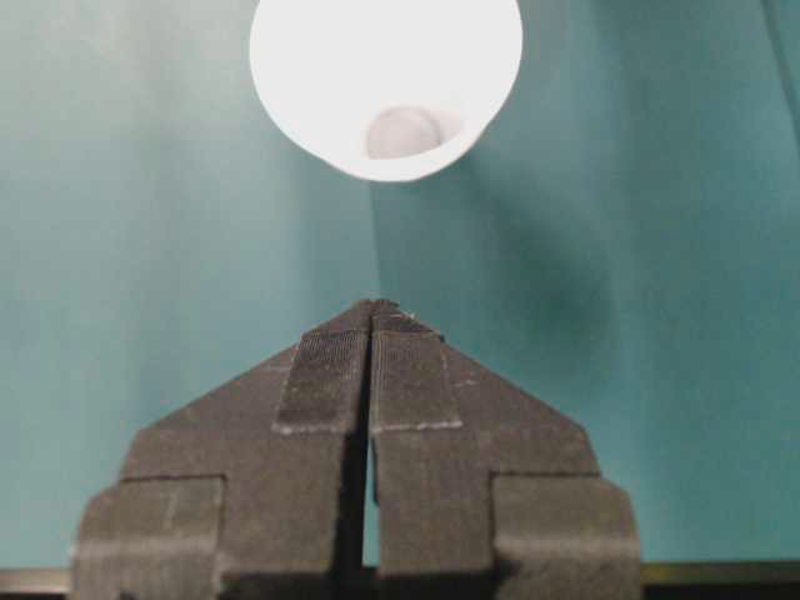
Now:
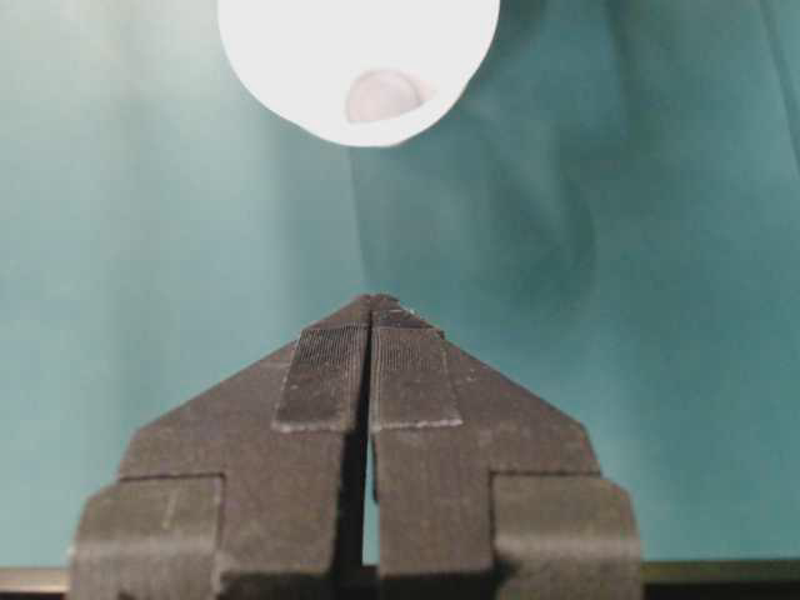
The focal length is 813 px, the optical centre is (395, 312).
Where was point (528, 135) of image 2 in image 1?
[541, 167]
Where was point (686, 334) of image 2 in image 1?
[694, 357]
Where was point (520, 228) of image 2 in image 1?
[534, 255]
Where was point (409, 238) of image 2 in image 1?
[427, 264]
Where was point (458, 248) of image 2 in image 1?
[474, 274]
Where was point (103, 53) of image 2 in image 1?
[134, 87]
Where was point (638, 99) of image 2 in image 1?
[645, 133]
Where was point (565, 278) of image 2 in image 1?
[577, 303]
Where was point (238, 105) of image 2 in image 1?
[263, 137]
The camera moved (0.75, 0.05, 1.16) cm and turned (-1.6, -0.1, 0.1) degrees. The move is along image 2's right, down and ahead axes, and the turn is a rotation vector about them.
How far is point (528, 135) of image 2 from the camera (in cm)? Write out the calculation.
Match in image 1: (541, 167)
Lens distortion: small
Corrected for the turn = (541, 167) rotated by (1.6, 0.1, -0.1) degrees = (543, 143)
Shift in x = 543 - 528 = 15 px
Pixels from centre = 543 - 395 = 148 px
Depth = (focal length · move right - pixels from centre · move ahead) / shift = (813 · 0.75 - 148 · 1.16) / 15 = (609.75 - 171.68) / 15 = 438.07 / 15 = 29.2 cm
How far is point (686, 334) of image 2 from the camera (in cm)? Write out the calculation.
Match in image 1: (694, 357)
Lens distortion: small
Corrected for the turn = (694, 357) rotated by (1.6, 0.1, -0.1) degrees = (695, 334)
Shift in x = 695 - 686 = 9 px, too small to triangulate
Estimated depth ≈ 27.3 cm
